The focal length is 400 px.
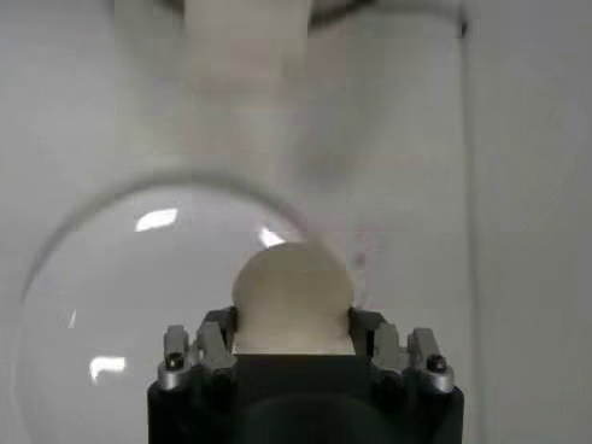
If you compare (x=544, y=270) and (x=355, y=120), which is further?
(x=355, y=120)

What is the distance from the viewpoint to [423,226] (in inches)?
19.23

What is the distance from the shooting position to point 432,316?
47.8cm

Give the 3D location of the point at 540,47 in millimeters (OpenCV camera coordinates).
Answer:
(251, -179, 418)

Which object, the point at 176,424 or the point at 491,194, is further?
the point at 491,194

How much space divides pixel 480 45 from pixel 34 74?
51.9 cm

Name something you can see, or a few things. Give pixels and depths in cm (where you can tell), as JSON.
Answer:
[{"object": "plate", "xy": [87, 326], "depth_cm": 37.2}, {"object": "held bun", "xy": [291, 293]}]

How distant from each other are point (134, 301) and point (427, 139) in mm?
390

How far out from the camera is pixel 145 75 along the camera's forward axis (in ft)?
1.374

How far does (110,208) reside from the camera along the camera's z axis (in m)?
0.375

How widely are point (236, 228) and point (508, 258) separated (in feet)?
0.988

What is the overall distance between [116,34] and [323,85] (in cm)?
23.8

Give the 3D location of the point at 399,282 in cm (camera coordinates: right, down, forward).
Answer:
(12.1, 7.2, 47.3)

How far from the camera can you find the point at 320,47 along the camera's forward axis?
0.476 m

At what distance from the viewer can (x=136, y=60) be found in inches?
16.46

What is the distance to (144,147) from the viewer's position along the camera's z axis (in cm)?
41.1

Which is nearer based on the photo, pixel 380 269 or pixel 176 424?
pixel 176 424

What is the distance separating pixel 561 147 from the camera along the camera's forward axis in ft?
1.280
